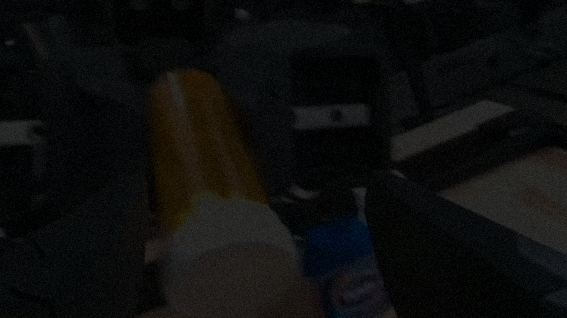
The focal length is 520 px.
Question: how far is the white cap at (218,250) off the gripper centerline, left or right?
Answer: About 0.010 m to the left, I think.

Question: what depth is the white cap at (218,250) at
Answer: Looks like 0.097 m.

